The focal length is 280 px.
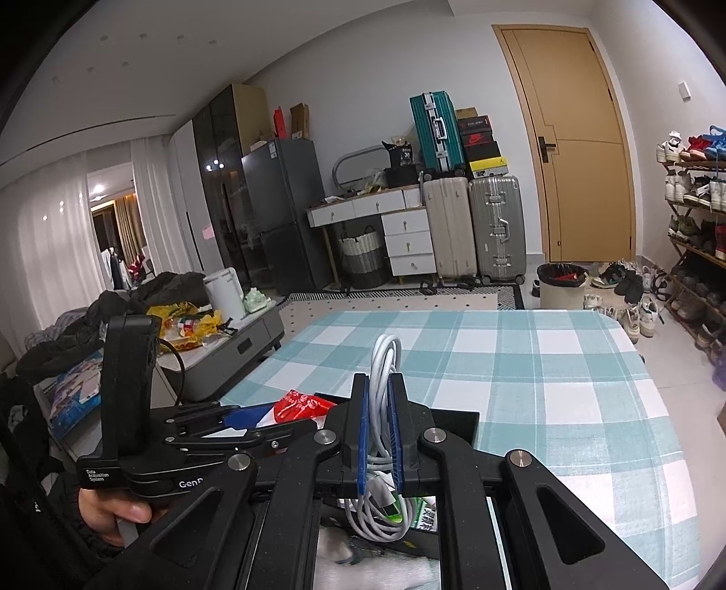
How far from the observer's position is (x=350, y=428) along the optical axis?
0.08 metres

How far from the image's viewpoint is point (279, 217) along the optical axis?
2.34 meters

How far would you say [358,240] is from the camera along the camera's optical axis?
221.6 centimetres

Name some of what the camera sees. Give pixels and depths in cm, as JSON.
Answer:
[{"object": "tan door", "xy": [576, 145], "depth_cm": 152.7}, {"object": "fridge", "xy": [286, 213], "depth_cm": 229.6}]

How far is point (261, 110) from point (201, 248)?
1.94 metres

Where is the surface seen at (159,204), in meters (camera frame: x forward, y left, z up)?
(2.654, 2.873, 1.465)

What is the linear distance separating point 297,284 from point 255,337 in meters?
1.54

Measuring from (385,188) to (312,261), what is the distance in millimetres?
926

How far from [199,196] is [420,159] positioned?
267.8 cm

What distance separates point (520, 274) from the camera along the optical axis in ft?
5.94

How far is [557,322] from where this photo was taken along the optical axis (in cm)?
46.5

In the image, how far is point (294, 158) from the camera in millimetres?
2160

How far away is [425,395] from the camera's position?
14.90 inches

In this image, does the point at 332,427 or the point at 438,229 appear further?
the point at 438,229

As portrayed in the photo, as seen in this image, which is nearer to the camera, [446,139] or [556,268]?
[556,268]

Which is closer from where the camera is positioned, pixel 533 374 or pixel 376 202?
pixel 533 374

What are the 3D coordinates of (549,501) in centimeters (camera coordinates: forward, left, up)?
(5.0, -4.6, -4.9)

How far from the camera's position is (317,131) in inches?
89.43
